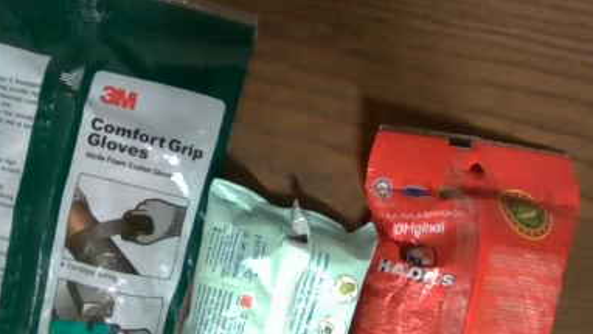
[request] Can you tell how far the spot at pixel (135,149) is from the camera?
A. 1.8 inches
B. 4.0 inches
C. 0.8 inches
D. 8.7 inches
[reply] D
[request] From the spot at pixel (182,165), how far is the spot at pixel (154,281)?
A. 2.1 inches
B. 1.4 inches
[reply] A
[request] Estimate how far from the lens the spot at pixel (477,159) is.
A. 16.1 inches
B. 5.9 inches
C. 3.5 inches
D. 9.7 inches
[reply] D
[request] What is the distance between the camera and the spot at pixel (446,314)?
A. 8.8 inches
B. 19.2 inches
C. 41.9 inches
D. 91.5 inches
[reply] A
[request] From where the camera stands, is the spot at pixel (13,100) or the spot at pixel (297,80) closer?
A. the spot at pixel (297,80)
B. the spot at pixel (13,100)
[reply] B
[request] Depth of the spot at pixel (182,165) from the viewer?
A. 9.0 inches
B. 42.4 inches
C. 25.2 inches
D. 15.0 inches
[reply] A
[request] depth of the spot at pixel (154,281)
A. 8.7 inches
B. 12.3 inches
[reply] A
